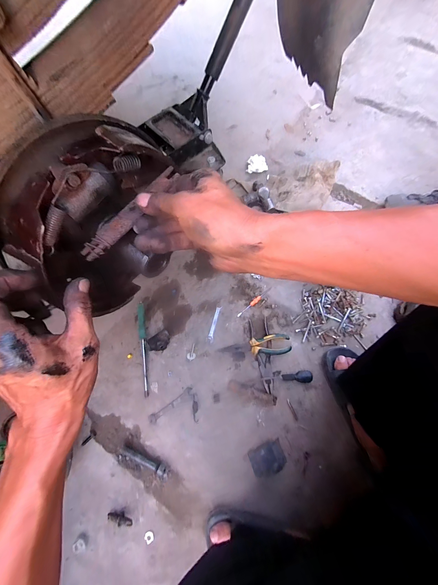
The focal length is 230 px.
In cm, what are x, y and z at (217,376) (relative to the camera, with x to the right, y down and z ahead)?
(-0.4, 22.7, 63.8)

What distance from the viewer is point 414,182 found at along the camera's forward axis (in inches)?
32.70

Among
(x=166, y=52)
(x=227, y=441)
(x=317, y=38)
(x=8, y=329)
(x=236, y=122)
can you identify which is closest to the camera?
(x=8, y=329)

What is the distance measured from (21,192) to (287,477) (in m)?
0.712

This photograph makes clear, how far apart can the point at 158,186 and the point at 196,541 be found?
71.9 centimetres

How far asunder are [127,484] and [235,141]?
1.121 meters

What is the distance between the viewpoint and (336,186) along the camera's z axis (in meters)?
0.848

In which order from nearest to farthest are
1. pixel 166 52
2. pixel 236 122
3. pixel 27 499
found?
pixel 27 499 < pixel 236 122 < pixel 166 52

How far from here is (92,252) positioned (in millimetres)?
236

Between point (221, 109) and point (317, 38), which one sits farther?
point (221, 109)

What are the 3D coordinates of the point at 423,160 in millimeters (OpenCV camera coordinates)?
(737, -476, 846)

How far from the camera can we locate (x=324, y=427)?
59.6cm

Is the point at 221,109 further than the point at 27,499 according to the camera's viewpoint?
Yes

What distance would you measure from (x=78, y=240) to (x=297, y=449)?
0.650 metres

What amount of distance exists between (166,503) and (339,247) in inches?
26.52

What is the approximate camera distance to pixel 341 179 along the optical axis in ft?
2.820

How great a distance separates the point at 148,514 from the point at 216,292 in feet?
1.831

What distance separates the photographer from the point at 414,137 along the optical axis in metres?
0.889

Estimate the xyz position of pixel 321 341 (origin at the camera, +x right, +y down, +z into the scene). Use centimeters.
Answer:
(28.8, 13.7, 66.0)

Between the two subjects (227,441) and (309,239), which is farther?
(227,441)

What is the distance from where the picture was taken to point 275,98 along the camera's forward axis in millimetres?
983

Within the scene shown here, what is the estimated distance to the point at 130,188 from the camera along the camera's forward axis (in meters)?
0.289

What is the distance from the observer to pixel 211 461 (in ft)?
1.887
